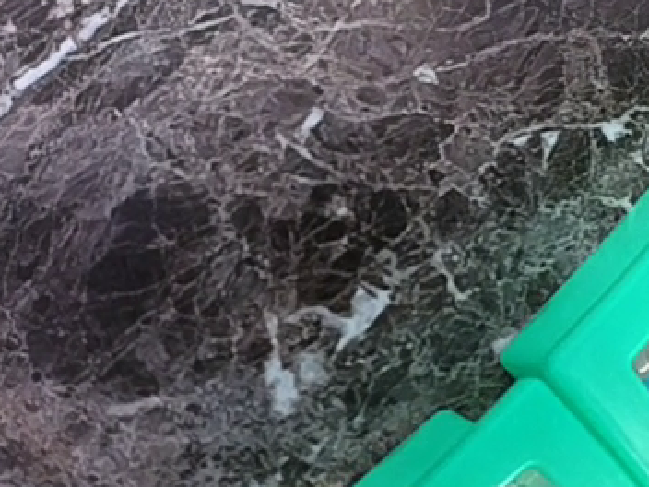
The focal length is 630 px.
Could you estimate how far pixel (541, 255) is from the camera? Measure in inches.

It's roughly 6.8 inches from the lens.

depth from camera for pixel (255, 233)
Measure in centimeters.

About 17.5 centimeters from the camera.

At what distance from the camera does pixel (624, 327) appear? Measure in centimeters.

Roughly 9.2 centimeters.

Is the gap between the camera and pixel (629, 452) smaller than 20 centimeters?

yes

